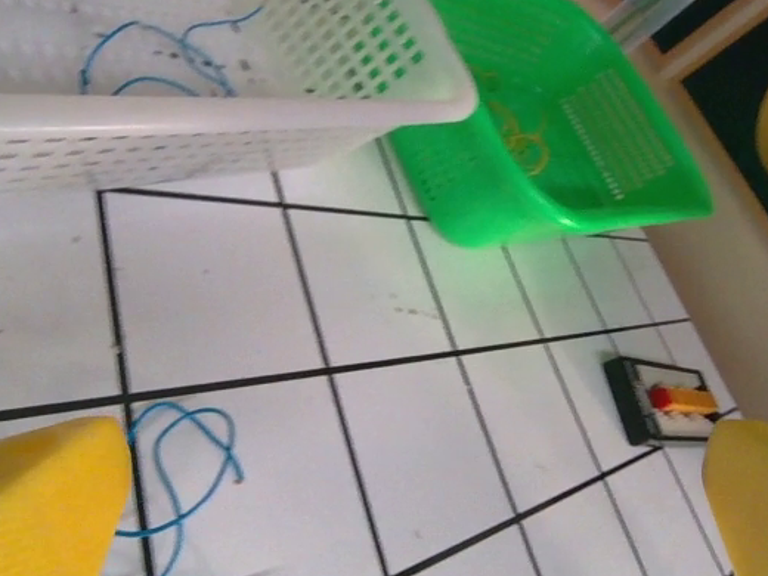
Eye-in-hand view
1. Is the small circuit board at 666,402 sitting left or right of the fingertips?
Right, judging by the image.
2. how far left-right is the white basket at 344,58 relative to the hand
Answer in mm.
Best guess: 42 mm to the left.
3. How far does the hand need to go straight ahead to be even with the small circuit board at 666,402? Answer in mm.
The small circuit board at 666,402: 287 mm.
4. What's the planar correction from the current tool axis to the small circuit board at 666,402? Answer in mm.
It's 204 mm to the right and 252 mm down.
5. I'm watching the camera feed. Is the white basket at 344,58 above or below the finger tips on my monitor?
In the image, the white basket at 344,58 is above the finger tips.
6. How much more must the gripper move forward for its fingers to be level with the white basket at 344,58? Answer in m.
The white basket at 344,58 is 0.307 m ahead.
